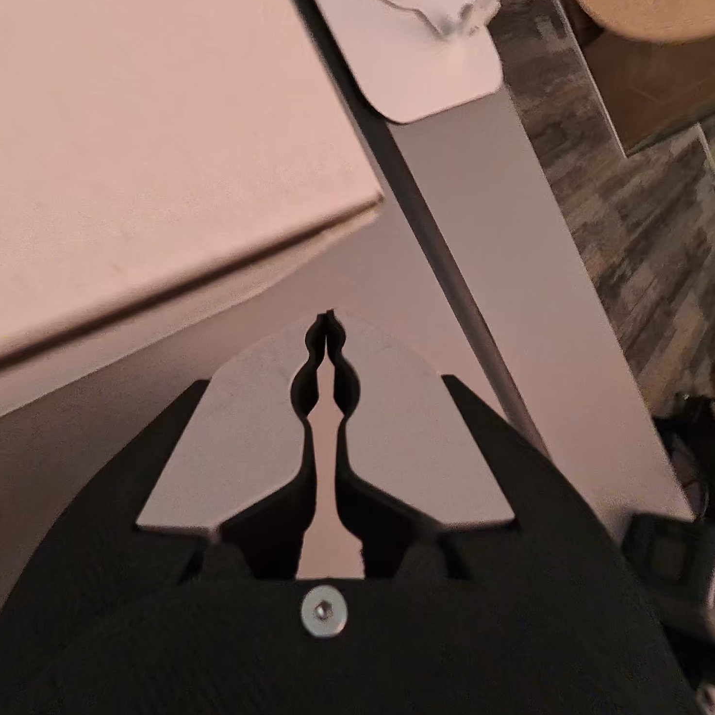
- Give the depth of point column 704, row 73 relative to the camera. In cm, please.
- 178.7 centimeters
- Report the depth value at point column 294, row 34. In cm, please.
- 9.5 centimeters
- Determine the distance from point column 127, row 296 to point column 294, row 34. In cm, please.
- 8.0 centimeters
- Which one's nearer, point column 12, row 537 or point column 127, row 296?
- Point column 127, row 296
- How far are point column 12, row 537 and point column 498, row 554 from each other? In cm, please.
- 16.6 centimeters
- I'd like the distance from the camera to point column 498, row 554. In cm, please.
- 6.3 centimeters
